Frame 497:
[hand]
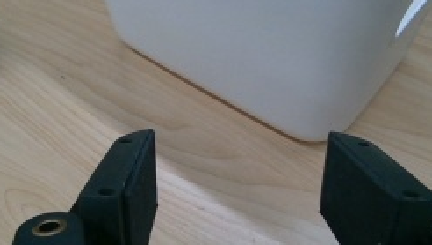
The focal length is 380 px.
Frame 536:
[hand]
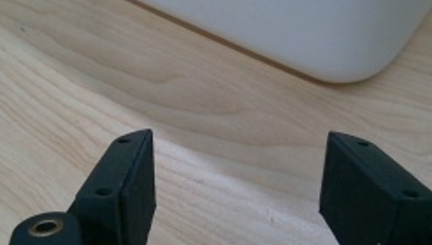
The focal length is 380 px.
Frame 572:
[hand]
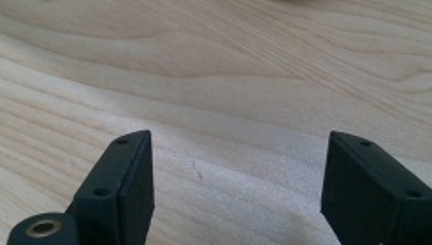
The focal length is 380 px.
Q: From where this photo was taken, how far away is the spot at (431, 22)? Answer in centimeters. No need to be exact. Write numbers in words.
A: Sixteen centimetres.
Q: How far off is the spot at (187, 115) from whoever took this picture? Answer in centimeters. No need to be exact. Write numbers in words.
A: Fourteen centimetres.
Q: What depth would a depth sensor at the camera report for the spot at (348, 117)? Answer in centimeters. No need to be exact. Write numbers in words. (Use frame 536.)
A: Twenty-one centimetres.
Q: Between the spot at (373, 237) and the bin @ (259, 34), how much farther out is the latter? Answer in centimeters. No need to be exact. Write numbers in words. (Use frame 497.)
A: Sixteen centimetres.
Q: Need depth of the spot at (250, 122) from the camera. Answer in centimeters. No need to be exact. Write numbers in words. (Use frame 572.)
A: Fourteen centimetres.
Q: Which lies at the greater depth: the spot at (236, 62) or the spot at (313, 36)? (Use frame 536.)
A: The spot at (236, 62).
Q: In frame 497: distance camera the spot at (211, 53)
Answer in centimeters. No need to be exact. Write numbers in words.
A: Twenty-eight centimetres.
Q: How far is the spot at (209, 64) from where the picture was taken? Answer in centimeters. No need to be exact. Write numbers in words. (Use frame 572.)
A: Sixteen centimetres.
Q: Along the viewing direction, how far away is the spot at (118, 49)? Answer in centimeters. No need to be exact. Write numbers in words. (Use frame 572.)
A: Sixteen centimetres.
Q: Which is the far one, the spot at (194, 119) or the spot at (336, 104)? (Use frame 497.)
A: The spot at (194, 119).
